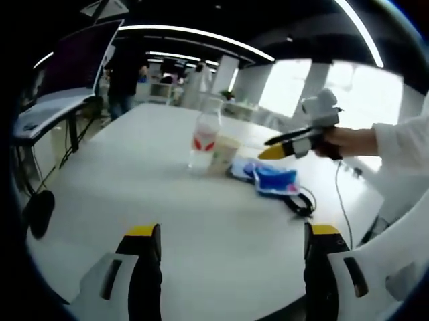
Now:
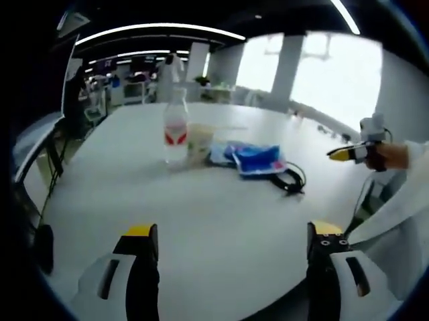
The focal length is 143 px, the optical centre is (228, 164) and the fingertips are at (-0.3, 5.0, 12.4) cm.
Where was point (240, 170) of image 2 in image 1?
[258, 186]
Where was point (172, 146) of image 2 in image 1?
[199, 151]
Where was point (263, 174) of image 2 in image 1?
[278, 194]
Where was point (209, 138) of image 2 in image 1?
[232, 152]
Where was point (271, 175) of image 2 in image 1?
[285, 196]
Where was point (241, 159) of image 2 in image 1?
[261, 177]
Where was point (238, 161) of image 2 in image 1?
[258, 178]
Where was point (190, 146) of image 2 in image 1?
[214, 155]
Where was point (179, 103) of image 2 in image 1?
[212, 112]
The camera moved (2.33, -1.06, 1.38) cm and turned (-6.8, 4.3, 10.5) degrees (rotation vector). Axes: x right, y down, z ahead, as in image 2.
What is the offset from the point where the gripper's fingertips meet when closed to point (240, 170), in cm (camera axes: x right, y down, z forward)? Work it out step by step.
In image 1: (258, 186)
Lens distortion: small
Without the rotation = (258, 186) rotated by (6.8, -4.3, -10.5) degrees = (249, 164)
Disparity in x = 249 - 240 = 9 px, too small to triangulate
Depth by eye ≈ 33.0 cm
Right of the camera = (x - centre x) * depth / focal length = (240 - 228) * 33.0 / 143 = 2.8 cm
Down from the camera = (y - centre y) * depth / focal length = (170 - 164) * 33.0 / 143 = 1.4 cm
From the fingertips = (right, down, depth) - fingertips = (2.8, 1.4, 33.0) - (-0.3, 5.0, 12.4) = (3.1, -3.6, 20.6) cm
Between the fingers? no
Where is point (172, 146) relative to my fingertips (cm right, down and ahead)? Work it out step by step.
In image 1: (199, 151)
Lens distortion: too large to triangulate
Depth by eye ≈ 28.0 cm
Right of the camera ≈ -11.6 cm
Down from the camera ≈ -3.9 cm
From the fingertips = (right, down, depth) - fingertips = (-11.6, -3.9, 28.0) - (-0.3, 5.0, 12.4) = (-11.3, -8.9, 15.6) cm
Between the fingers? no
